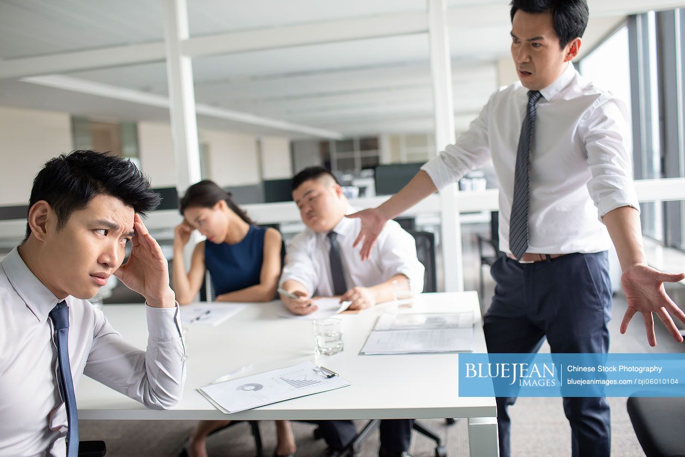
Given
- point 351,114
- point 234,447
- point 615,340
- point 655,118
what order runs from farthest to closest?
point 351,114, point 655,118, point 615,340, point 234,447

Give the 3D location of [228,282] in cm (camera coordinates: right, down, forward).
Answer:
(-56, 26, 262)

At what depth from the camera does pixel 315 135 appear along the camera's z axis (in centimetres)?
2058

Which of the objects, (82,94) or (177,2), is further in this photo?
(82,94)

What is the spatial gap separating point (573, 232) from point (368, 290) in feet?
2.61

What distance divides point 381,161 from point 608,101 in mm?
20922

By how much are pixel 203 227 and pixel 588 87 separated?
1682mm

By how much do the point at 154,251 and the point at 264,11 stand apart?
4124mm

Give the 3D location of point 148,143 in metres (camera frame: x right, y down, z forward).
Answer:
(-4.29, -1.87, 11.73)

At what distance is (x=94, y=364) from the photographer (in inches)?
53.5

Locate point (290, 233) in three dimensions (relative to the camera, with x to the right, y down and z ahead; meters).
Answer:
(-0.49, 0.05, 5.06)

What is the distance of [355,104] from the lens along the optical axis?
41.2 feet

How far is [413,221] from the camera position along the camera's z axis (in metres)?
3.97

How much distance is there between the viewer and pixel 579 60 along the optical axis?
6117mm

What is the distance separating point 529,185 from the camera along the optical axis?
5.52ft

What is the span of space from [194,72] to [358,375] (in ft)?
23.3

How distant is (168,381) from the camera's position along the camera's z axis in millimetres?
1281

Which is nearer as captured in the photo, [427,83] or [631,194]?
[631,194]

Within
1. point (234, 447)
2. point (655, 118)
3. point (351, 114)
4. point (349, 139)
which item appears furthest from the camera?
point (349, 139)

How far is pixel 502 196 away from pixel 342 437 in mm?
1187

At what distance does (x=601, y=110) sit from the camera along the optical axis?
1557 millimetres

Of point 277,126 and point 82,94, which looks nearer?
point 82,94

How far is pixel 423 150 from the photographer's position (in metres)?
21.9
